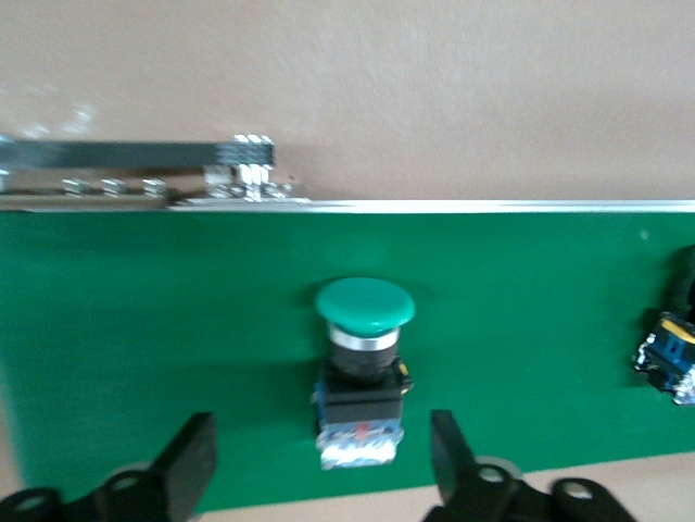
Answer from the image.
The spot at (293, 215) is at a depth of 17.1 cm.
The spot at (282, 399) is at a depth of 19.6 cm.
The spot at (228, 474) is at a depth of 20.3 cm.
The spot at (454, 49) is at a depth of 23.2 cm.
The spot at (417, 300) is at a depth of 19.2 cm.
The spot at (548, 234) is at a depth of 19.3 cm.
